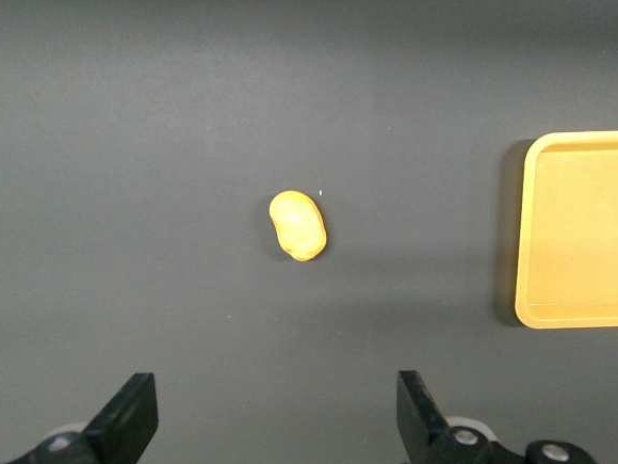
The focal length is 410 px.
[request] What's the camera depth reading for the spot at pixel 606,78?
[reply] 543 mm
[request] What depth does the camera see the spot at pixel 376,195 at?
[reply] 569 mm
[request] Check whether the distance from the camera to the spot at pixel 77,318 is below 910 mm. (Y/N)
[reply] Y
